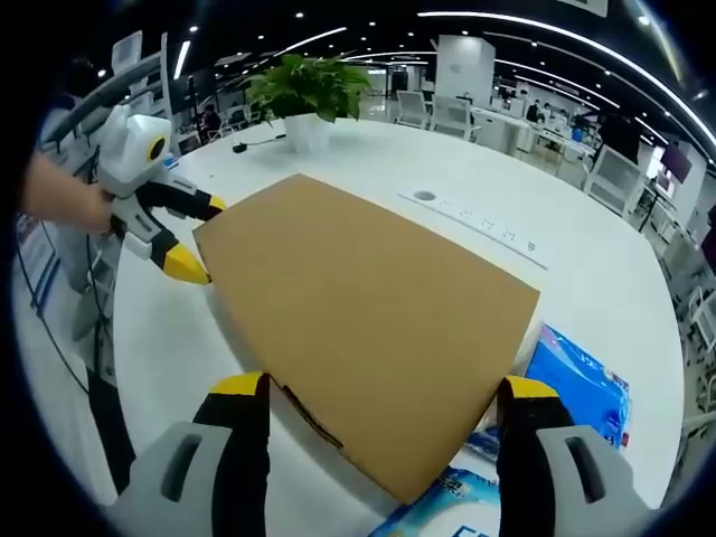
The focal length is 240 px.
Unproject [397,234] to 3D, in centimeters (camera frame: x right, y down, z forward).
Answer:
(1.6, -2.9, 17.4)

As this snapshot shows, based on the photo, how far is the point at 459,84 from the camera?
11.845 ft

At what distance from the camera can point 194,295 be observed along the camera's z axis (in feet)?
0.819

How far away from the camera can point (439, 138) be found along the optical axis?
80.0 cm

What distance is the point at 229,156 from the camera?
736mm

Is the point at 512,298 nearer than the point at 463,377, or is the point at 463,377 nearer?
the point at 463,377

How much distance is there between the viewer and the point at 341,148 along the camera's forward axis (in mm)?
659

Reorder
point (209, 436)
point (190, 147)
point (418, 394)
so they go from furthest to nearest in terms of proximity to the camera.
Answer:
point (190, 147), point (418, 394), point (209, 436)

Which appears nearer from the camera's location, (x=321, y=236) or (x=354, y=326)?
(x=354, y=326)

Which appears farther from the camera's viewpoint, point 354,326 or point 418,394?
point 354,326

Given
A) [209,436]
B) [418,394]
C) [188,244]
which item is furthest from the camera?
[188,244]

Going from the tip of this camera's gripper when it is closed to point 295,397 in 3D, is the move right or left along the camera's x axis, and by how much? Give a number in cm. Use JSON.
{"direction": "left", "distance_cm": 4.8}

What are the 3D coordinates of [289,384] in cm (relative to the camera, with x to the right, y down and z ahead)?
(-4.1, 5.3, 9.8)

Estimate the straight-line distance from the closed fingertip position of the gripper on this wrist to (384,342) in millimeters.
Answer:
26

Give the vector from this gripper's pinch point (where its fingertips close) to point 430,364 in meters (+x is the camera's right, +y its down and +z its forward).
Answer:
(0.015, -0.012, -0.023)

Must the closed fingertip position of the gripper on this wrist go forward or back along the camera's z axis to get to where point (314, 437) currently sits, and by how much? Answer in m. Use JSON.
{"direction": "forward", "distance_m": 0.024}

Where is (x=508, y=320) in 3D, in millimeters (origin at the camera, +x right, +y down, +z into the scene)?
(77, 28, 120)

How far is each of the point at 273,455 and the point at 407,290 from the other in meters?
0.172

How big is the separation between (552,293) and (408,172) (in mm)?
394

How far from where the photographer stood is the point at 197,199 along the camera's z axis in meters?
0.202

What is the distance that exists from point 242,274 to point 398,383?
5.00 inches

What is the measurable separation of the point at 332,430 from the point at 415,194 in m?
0.419

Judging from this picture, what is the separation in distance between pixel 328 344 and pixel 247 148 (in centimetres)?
101.4

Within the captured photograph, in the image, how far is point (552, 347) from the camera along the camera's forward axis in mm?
137

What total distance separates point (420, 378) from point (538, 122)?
5892 mm

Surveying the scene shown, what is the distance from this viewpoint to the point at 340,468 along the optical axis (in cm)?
13.5

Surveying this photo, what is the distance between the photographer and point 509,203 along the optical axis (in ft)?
1.406
